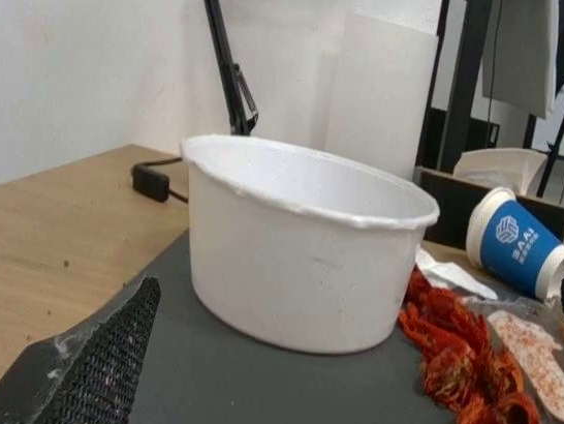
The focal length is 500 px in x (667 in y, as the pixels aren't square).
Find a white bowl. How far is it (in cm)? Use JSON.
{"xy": [307, 249], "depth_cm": 33.7}
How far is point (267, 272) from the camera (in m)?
0.35
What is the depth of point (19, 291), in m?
0.36
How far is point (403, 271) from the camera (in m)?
0.39
